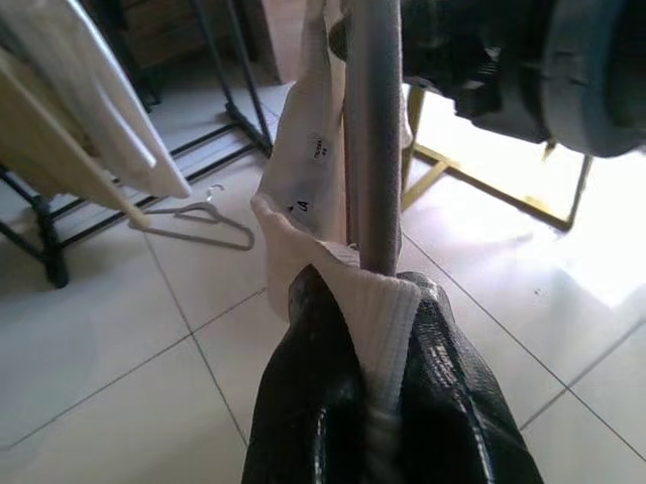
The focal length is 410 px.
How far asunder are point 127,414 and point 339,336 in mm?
946

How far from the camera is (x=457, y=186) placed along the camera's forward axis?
3.549ft

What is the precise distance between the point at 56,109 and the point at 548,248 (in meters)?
1.073

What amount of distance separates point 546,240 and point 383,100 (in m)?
1.043

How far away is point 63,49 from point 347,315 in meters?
0.832

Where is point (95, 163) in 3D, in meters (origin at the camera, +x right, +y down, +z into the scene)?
(-0.471, -0.156, 0.835)

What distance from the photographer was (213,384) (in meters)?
0.853

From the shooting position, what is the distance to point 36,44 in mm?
687

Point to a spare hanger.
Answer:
(198, 216)

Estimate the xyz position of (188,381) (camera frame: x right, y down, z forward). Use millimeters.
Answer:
(-291, 300, 864)

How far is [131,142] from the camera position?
814 mm

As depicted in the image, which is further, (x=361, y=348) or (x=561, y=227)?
(x=561, y=227)

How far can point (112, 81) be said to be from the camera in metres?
0.722

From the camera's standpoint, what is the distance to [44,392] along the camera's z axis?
888 millimetres

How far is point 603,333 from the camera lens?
2.752 ft

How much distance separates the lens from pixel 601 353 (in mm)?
816

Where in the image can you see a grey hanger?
[375,132]

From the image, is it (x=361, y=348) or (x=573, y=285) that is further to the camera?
(x=573, y=285)
